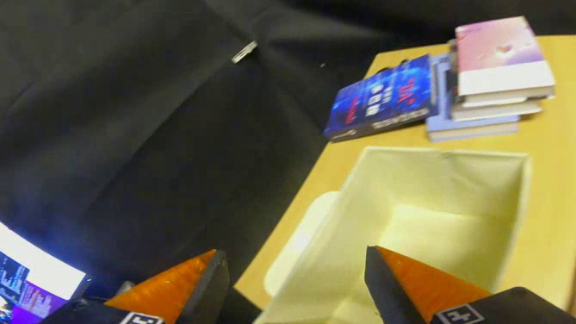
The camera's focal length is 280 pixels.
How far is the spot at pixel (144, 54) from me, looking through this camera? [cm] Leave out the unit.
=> 74.5
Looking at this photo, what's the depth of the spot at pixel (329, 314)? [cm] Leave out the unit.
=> 35.2
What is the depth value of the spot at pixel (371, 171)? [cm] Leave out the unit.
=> 33.4
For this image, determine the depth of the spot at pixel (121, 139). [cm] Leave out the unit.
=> 73.6
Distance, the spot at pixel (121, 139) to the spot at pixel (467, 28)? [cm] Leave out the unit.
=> 96.7
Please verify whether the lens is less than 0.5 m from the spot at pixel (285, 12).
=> no
